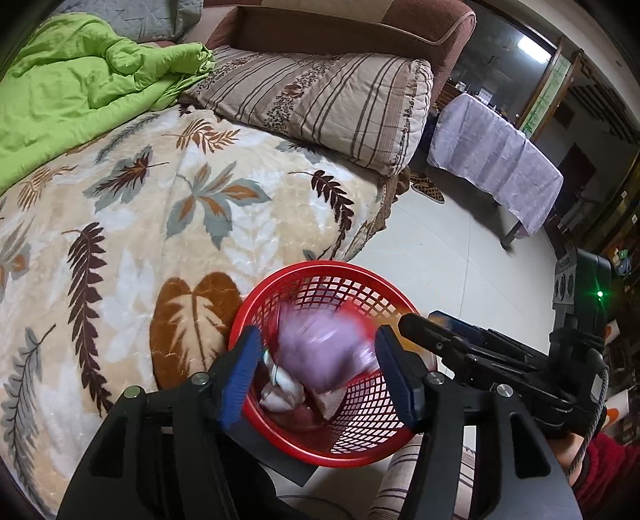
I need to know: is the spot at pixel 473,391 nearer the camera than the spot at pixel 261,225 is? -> yes
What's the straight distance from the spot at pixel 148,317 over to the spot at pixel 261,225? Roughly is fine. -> My estimate is 170 mm.
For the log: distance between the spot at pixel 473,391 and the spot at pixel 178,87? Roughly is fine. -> Around 760 mm, point to point.
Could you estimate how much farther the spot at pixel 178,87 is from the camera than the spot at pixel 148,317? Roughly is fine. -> 255 mm, approximately.
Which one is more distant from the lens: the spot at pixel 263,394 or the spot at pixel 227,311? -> I'd go with the spot at pixel 263,394.
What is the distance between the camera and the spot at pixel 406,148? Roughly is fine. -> It's roughly 418 mm from the lens.
